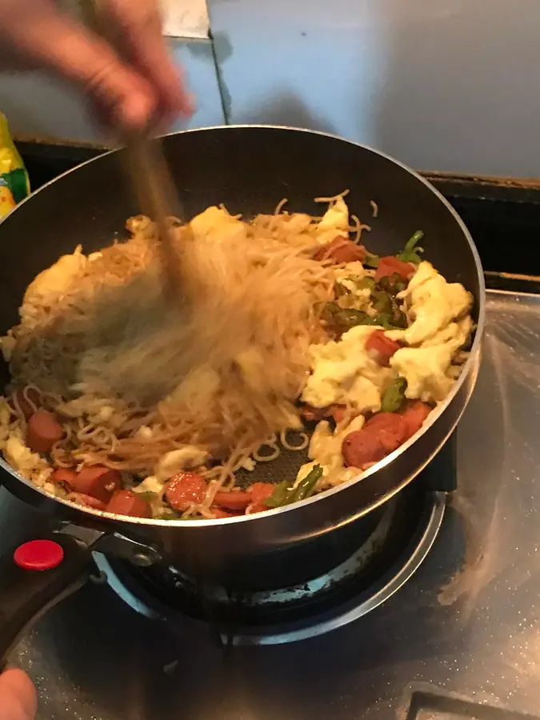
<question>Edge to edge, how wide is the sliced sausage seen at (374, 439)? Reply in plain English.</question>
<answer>It's about 2.2 cm across.</answer>
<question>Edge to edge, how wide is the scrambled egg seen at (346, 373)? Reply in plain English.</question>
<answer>It's about 5.3 cm across.</answer>
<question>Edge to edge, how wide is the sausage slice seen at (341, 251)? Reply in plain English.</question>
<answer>It's about 2.0 cm across.</answer>
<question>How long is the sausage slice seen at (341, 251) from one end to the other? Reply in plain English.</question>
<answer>Around 3.4 cm, longest side.</answer>
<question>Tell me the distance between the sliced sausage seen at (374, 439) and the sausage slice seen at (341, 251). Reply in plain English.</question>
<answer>They're about 17.1 cm apart.</answer>
